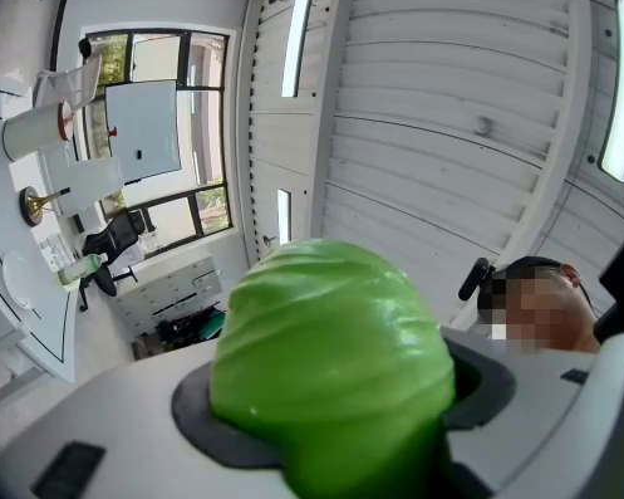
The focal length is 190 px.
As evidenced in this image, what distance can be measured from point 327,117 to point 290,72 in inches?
22.68

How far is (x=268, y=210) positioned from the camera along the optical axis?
3.272m

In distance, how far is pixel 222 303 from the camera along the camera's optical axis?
13.276ft

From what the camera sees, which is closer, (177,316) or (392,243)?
(392,243)

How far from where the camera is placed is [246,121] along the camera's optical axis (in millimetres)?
2722

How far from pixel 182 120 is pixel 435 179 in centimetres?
356.0

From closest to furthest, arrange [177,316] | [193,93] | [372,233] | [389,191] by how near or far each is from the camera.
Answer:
1. [389,191]
2. [372,233]
3. [193,93]
4. [177,316]

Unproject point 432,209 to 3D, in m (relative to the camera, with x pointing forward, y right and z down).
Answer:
(1.337, 0.990, -0.328)

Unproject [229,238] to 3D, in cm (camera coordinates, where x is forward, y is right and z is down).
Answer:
(375.8, -168.8, -21.5)

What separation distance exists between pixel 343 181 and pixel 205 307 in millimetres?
3510

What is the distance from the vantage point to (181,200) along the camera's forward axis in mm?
2998

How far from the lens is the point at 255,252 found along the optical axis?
429.4cm

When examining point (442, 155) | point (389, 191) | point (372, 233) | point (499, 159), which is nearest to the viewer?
point (499, 159)

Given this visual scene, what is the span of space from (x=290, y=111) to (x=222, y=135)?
5.282 feet

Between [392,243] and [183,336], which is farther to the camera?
[183,336]

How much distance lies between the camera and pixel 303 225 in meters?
2.674

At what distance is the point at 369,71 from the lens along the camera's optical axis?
1192 millimetres

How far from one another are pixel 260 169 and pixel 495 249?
3.267 m

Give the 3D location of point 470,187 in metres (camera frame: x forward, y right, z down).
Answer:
(1.056, 1.161, -0.451)

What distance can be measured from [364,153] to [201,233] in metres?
3.358

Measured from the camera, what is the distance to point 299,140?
2.107m

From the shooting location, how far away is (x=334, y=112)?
160.1cm

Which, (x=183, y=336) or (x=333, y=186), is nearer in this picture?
(x=333, y=186)
